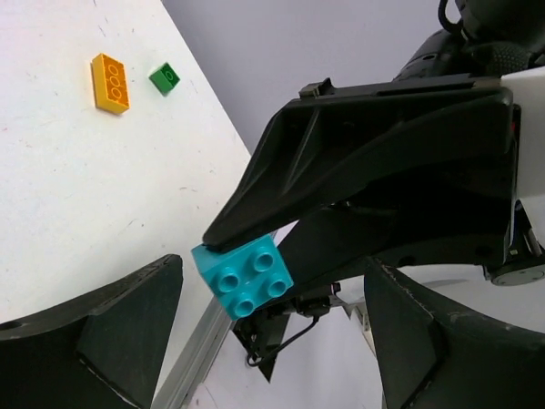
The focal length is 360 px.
Prompt: Would sliding the cyan lego at (246, 277) rightward in the image start closing the horizontal gap to the orange lego at (110, 84)?
Response: no

Prompt: If the picture were mirrored vertically, on which side of the orange lego at (110, 84) would the cyan lego at (246, 277) show up, left or right?
Response: right

Prompt: Scanning the photo bottom row first and moving up, which gets encountered earlier, the cyan lego at (246, 277) or the orange lego at (110, 84)?
Response: the cyan lego

